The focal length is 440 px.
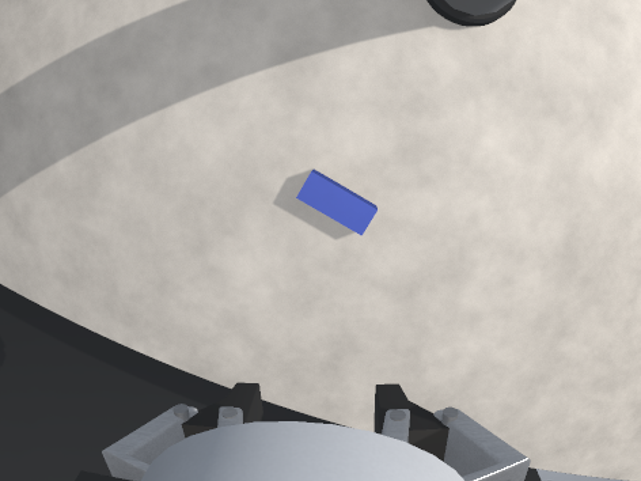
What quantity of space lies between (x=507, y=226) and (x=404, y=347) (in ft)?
0.524

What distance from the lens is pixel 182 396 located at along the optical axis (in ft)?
2.597

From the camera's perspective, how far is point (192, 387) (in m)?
0.825

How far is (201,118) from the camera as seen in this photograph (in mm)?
386

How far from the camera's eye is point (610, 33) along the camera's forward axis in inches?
12.96

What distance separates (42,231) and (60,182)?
0.214 feet

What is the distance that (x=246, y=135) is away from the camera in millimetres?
388

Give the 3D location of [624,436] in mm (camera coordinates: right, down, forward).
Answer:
(409, 268, 451)

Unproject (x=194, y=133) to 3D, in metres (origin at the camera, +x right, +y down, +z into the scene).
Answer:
(-0.118, -0.099, 0.390)

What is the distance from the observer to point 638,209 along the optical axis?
373 millimetres

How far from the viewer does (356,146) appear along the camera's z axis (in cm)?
38.3

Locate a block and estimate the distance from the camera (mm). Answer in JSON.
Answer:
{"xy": [337, 201], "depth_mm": 377}

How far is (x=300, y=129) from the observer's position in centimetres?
38.3
